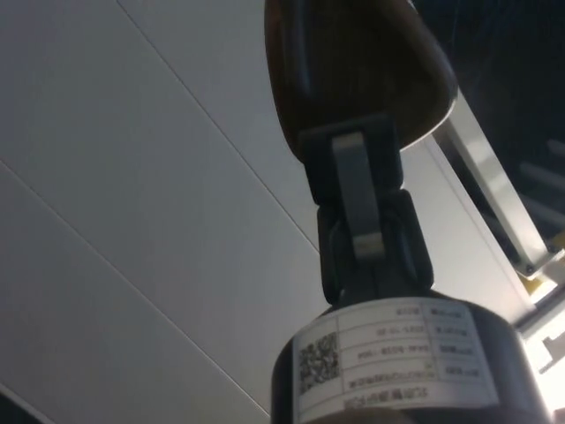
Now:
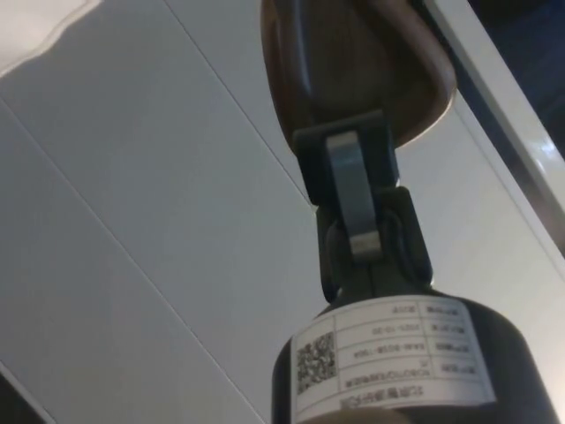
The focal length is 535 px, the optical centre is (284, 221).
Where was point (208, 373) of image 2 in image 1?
[119, 288]
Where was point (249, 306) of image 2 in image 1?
[154, 219]
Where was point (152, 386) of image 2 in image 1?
[61, 307]
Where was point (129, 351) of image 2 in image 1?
[32, 275]
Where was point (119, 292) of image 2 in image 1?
[13, 217]
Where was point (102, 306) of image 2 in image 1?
out of view
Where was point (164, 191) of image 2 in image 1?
[49, 105]
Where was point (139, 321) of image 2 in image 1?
[38, 244]
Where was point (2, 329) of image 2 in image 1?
out of view
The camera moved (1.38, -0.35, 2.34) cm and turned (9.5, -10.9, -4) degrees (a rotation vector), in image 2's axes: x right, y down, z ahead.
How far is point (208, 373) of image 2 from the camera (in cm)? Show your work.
In image 1: (119, 288)
Lens distortion: small
With the camera's turn undone = (119, 288) rotated by (-9.5, 10.9, 4) degrees = (215, 368)
Shift in x = 215 - 208 = 7 px, too small to triangulate
Depth ≈ 120.3 cm
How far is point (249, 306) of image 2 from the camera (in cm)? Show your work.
In image 1: (154, 219)
Lens distortion: small
With the camera's turn undone = (154, 219) rotated by (-9.5, 10.9, 4) degrees = (255, 302)
Shift in x = 255 - 249 = 6 px, too small to triangulate
Depth ≈ 117.3 cm
